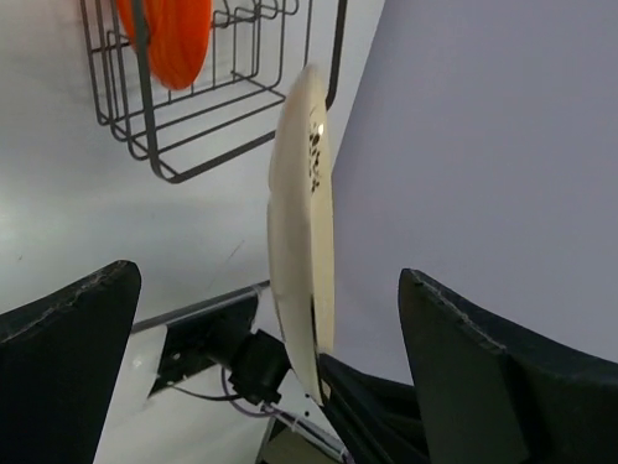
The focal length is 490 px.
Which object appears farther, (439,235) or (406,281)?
(439,235)

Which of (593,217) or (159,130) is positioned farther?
(593,217)

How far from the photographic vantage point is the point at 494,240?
77.1cm

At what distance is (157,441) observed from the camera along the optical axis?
0.70m

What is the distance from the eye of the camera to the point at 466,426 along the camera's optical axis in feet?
0.31

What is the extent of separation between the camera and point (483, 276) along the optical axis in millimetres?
787

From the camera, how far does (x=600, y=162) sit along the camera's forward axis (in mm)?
690

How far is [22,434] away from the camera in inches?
3.38

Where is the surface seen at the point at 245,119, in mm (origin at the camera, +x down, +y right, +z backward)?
(-137, -77, -579)

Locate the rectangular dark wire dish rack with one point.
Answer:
[204,121]

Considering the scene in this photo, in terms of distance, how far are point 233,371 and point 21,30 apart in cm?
47.0

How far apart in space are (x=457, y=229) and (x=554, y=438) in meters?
0.76

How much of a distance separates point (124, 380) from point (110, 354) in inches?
19.47

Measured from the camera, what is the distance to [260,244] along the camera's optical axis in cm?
73.2

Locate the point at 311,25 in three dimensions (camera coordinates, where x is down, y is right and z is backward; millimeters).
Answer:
(-267, 2, -617)

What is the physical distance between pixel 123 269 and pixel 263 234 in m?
0.59

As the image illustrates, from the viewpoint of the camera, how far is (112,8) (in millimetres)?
368

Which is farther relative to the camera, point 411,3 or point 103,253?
point 411,3
